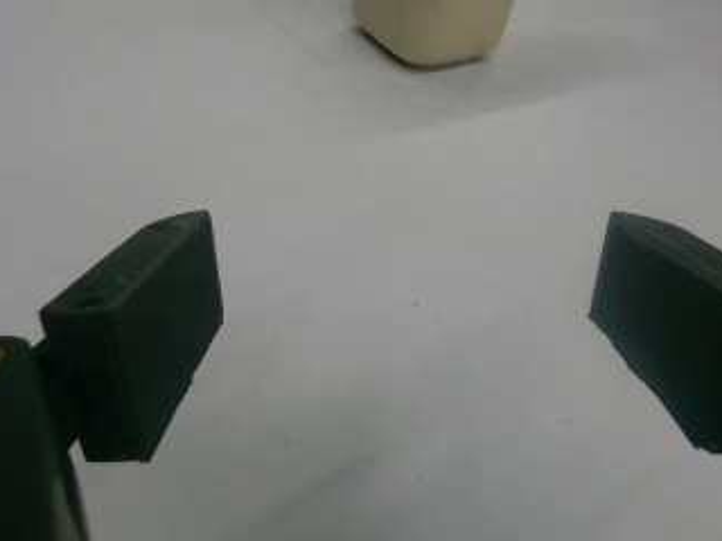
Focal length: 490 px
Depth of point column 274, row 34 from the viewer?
~30.9 cm.

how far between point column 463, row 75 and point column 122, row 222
~21.9 cm.

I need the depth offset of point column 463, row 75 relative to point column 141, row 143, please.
~8.2 cm.

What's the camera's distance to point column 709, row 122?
~30.6 cm.

